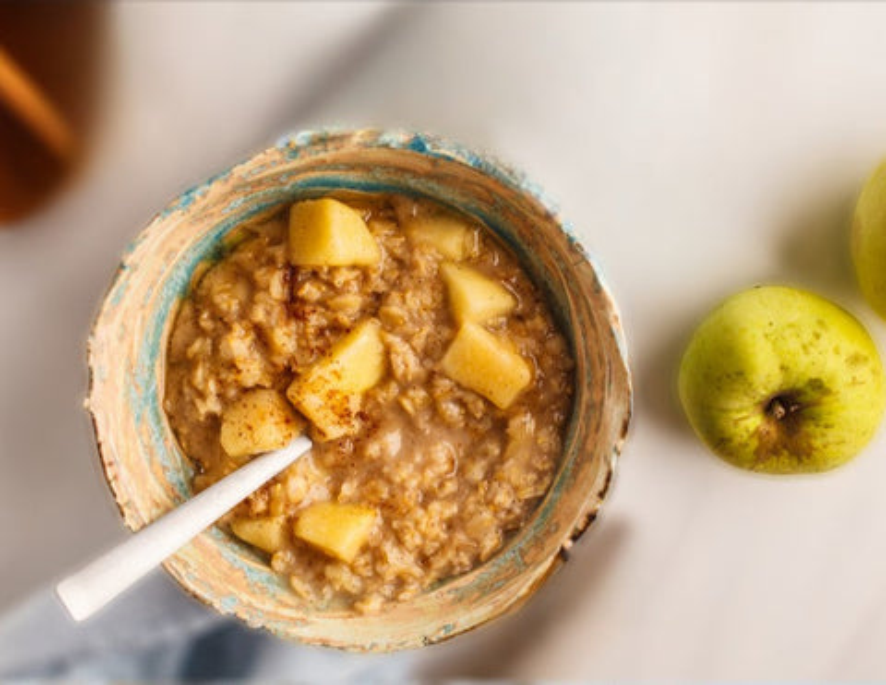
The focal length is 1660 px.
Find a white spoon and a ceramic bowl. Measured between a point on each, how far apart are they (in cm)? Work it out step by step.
White spoon: pixel (168, 534), depth ≈ 47.7 cm
Ceramic bowl: pixel (202, 239), depth ≈ 52.9 cm
Gap across the image ≈ 8.8 cm
Depth gap = 52.9 − 47.7 = 5.2 cm
Straight-line distance = √(gap across the image² + depth gap²) = √(8.8² + 5.2²) = 10.2 cm
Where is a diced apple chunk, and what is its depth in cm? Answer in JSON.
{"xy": [340, 381], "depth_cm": 50.8}
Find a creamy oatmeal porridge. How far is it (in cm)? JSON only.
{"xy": [371, 394], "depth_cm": 51.6}
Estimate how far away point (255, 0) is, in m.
0.579
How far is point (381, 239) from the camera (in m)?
0.524
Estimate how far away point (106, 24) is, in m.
0.589
